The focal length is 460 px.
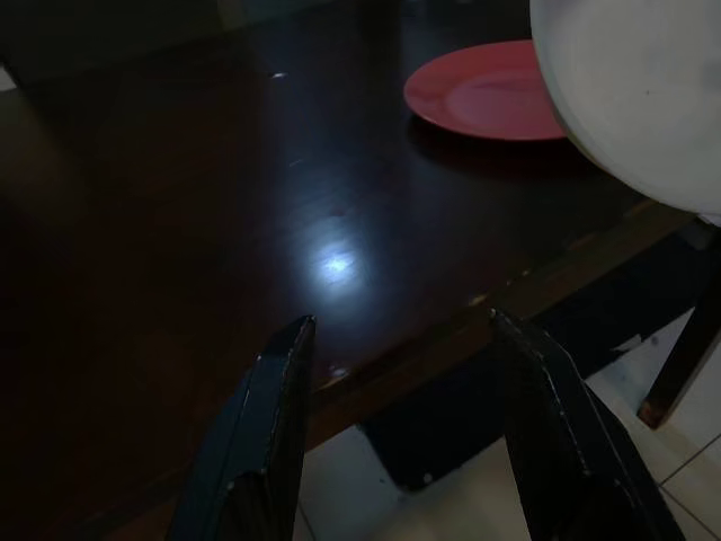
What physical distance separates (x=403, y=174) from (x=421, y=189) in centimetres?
2.5

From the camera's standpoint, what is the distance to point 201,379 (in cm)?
20.2

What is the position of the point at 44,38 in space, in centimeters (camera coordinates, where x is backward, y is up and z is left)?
(-89.4, 44.2, 63.3)

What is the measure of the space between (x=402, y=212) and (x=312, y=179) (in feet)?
0.265

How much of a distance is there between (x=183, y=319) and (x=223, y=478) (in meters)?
0.184

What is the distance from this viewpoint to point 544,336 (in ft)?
0.296

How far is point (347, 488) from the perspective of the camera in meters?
0.818

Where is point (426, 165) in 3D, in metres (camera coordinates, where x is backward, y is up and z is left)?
(-0.319, 0.070, -0.041)

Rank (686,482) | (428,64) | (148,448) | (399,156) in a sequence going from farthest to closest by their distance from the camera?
1. (686,482)
2. (428,64)
3. (399,156)
4. (148,448)

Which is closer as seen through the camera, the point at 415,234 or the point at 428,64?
the point at 415,234

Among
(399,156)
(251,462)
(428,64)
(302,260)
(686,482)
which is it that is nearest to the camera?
(251,462)

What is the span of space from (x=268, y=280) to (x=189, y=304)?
4.3 cm

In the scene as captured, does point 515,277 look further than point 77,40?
No

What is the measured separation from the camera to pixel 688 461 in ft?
2.588

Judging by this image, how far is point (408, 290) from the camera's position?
0.228 m

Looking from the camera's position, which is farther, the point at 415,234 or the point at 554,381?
the point at 415,234

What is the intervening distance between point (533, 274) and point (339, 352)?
10.3 centimetres

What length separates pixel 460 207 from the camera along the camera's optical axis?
27.4 centimetres

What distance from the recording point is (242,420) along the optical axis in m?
0.073

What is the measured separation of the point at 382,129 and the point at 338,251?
0.516ft

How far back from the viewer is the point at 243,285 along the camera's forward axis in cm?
24.7

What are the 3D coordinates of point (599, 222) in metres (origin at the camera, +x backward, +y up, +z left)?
(-0.240, 0.022, -0.121)

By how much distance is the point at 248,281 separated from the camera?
250 mm
